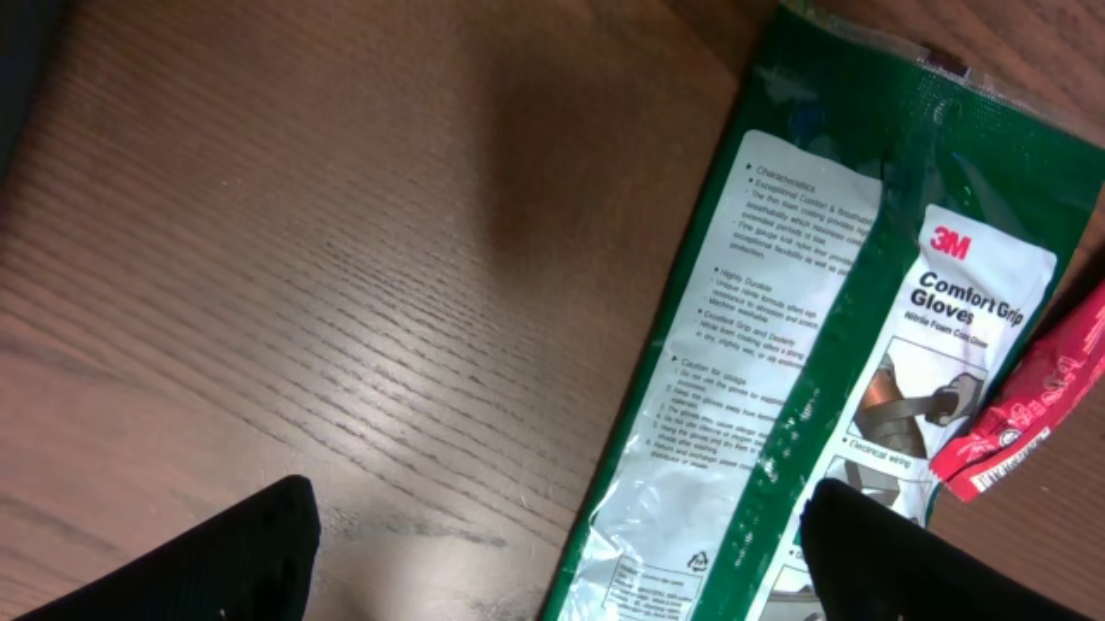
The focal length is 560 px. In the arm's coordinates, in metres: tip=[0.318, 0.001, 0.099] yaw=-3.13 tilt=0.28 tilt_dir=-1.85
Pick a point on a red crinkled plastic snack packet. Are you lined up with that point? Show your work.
Red crinkled plastic snack packet: at (1057, 373)
Where the gripper would land: (529, 348)
Offset right in the picture ≈ 0.191 m
Offset up in the picture ≈ -0.008 m
Picture right, in the arm's axes = (cos(yaw), sin(yaw)) = (cos(-3.13), sin(-3.13)) = (-1.000, -0.012)
Picture up, in the arm's axes = (-sin(yaw), cos(yaw)) = (0.012, -1.000)
Move = offset right × picture right + offset up × picture up = 0.191 × (-1.000, -0.012) + (-0.008) × (0.012, -1.000) = (-0.191, 0.006) m
Goal = tip + move = (0.318, 0.001) + (-0.191, 0.006) = (0.127, 0.007) m
Distance to move = √((-0.191)² + 0.006²) = 0.191 m
Lined up (within 0.02 m)? 0.191 ≥ 0.02, so no
